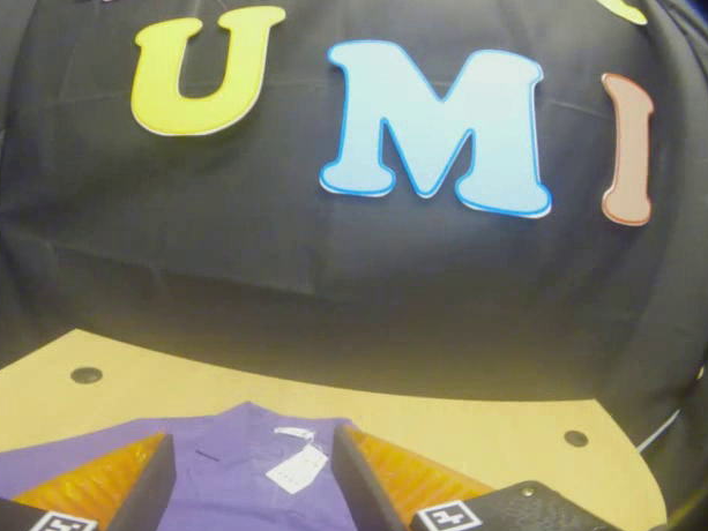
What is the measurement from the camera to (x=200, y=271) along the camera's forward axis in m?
0.601

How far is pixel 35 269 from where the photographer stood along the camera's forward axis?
602 millimetres

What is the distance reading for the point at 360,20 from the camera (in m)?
0.525

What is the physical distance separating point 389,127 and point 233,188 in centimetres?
28.0

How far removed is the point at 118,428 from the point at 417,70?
2.449 ft

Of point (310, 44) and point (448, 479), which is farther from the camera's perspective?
point (310, 44)

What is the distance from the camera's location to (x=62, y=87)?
55.1cm

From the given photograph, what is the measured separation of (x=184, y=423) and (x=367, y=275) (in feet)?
1.198

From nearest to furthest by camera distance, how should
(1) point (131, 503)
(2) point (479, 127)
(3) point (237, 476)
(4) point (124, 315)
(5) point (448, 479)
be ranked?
1. (1) point (131, 503)
2. (5) point (448, 479)
3. (3) point (237, 476)
4. (2) point (479, 127)
5. (4) point (124, 315)

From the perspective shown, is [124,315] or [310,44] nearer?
[310,44]

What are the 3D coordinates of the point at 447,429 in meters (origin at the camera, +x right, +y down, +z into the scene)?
(0.161, 0.279, 0.512)

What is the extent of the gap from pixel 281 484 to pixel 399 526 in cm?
36.0

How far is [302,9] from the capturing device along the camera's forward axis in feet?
1.737

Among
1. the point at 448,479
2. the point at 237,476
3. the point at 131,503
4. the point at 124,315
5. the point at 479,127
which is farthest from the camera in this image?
the point at 124,315

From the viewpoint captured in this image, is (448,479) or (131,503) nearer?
(131,503)

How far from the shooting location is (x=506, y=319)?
0.582 m

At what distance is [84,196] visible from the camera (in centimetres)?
58.1

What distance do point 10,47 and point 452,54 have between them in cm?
109.6

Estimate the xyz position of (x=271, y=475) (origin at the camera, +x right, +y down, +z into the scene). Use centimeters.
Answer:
(-7.8, 28.3, 36.8)

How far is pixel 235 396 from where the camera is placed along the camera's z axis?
518 mm

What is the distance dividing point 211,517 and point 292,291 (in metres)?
0.405

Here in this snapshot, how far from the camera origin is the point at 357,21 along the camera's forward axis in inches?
20.72

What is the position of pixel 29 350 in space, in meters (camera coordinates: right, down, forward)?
(-0.767, 0.246, 0.619)
